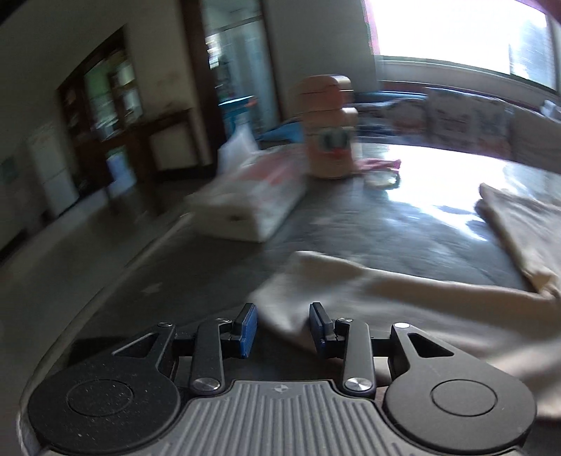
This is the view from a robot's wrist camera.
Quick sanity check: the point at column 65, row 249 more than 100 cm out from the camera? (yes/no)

Yes

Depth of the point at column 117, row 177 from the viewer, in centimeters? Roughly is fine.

344 cm

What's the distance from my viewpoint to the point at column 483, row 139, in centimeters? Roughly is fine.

120 cm

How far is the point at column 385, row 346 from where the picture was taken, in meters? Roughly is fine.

0.09 m

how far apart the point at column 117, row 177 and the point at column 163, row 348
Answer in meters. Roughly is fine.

4.39 m

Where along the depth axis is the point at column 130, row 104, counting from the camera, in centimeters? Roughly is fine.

249 cm

